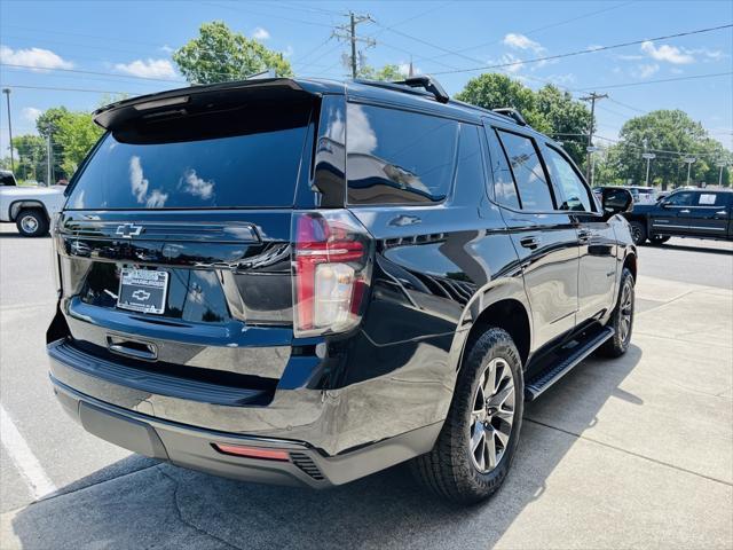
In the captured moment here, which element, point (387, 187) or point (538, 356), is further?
point (538, 356)

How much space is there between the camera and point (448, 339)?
2.17m

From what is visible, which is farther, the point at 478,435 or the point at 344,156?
the point at 478,435

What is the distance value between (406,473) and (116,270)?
1755 mm

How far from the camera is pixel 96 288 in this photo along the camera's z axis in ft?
7.59

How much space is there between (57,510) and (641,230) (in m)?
18.1

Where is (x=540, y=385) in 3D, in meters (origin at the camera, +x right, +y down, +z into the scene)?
(1.00, 0.64, 3.13)

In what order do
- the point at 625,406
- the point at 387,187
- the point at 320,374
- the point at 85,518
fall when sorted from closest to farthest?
the point at 320,374, the point at 387,187, the point at 85,518, the point at 625,406

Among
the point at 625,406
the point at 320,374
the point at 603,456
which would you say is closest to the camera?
the point at 320,374

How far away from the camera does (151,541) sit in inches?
91.4

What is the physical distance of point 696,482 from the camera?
2854mm

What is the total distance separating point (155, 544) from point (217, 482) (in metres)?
0.55

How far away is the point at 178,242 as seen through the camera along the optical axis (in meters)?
1.95

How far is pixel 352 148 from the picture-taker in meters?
2.00

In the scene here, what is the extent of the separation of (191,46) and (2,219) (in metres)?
41.0

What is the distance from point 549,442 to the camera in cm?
328

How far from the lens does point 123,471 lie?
293 centimetres

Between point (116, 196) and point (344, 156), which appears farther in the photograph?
point (116, 196)

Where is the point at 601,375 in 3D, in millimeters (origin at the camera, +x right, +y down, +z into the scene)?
(1990, 847, 4602)

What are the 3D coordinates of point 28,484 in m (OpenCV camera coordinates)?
(-1.73, 1.07, 2.78)

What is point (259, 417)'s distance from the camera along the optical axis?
1777mm

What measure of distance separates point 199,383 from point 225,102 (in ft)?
3.56

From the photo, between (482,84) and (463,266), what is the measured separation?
189 feet
